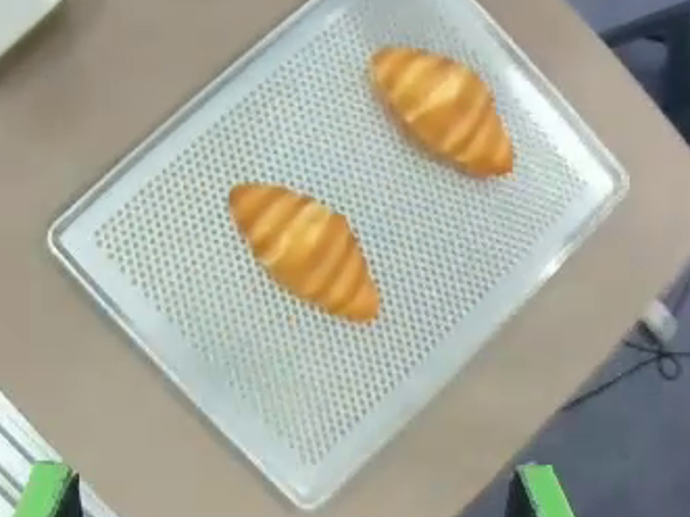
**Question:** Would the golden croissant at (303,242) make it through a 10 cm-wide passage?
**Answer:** yes

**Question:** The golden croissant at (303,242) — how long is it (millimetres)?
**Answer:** 131 mm

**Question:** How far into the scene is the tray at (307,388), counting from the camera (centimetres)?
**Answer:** 59.8 cm

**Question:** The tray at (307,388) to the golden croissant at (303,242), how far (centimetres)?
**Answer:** 12.2 cm

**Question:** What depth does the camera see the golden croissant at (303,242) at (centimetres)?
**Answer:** 55.7 cm

